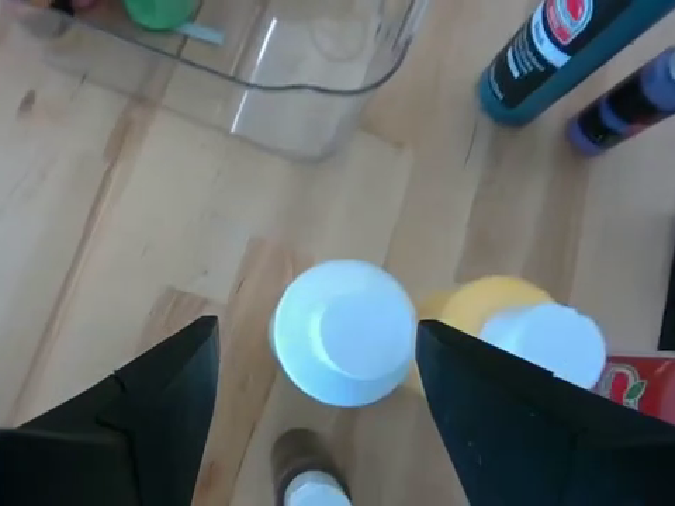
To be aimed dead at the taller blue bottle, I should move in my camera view up.
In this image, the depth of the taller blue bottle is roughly 22.6 cm.
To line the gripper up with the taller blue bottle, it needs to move 13.9 cm right.
